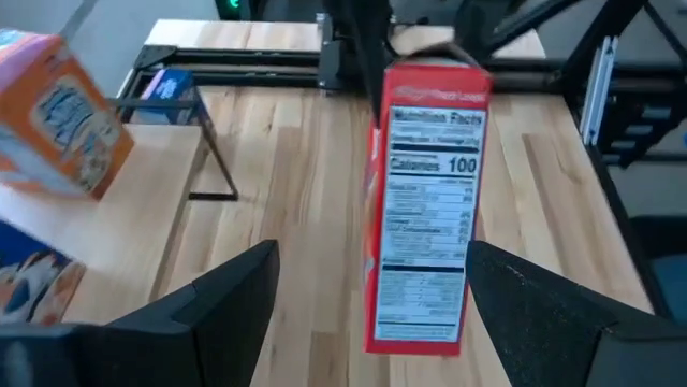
1. To get my fingers lined up with the orange box at (66, 140), which way and how far do I move sideways?
a. right 9in
b. left 9in
b
2. Along the approach vector, what's the offset from the TCP to the orange box at (66, 140)?
a. 3in
b. 30in
c. 14in
d. 7in
d
3. What planar nudge makes the fingers point straight at the red box at (425, 145)?
a. left 1in, up 1in
b. right 1in, down 1in
c. left 1in, down 1in
d. right 1in, up 1in
d
4. Work out how far the red box at (425, 145) is from the camera's viewpoint.
a. 10in
b. 5in
b
